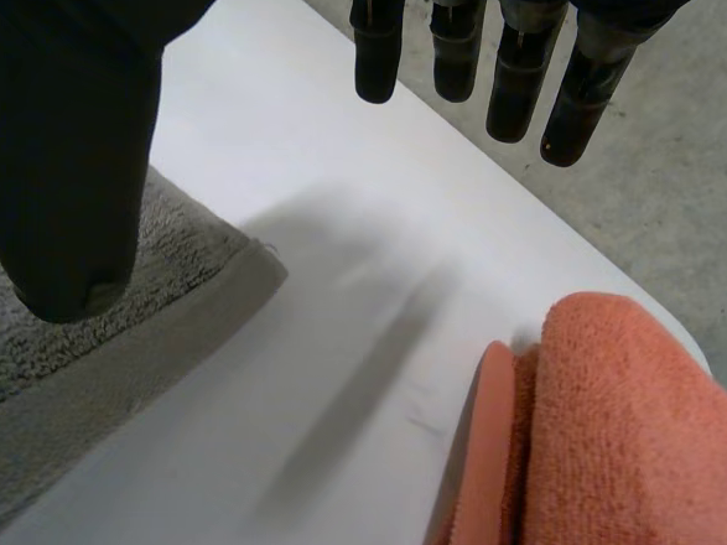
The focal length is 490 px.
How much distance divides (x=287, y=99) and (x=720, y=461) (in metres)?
0.297

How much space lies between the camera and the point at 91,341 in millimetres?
136

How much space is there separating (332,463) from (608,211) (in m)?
0.448

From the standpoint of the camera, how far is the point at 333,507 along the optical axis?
146 millimetres

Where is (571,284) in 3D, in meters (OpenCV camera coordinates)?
(0.168, 0.009, 0.396)

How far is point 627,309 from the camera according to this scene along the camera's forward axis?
0.712 ft

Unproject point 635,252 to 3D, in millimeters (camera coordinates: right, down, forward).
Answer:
(281, -21, 504)

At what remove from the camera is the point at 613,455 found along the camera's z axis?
0.452ft

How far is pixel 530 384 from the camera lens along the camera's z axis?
0.212m

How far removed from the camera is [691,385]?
0.211 metres

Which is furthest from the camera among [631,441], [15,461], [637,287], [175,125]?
[637,287]

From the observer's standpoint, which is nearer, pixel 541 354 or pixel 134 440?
pixel 134 440

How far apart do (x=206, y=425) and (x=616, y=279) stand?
1.497 feet

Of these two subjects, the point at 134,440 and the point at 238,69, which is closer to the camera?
the point at 134,440

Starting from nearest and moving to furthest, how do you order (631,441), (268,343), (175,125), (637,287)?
(631,441), (268,343), (175,125), (637,287)

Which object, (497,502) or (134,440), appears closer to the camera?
(134,440)

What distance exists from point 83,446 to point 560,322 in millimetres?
180

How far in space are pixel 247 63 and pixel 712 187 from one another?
0.430m

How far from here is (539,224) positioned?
45.6cm

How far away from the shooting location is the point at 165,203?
18.5 cm

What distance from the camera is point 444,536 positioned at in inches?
6.23

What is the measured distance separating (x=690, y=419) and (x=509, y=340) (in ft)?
0.310

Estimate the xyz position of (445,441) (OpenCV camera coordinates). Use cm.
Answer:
(3.2, 6.6, 19.0)
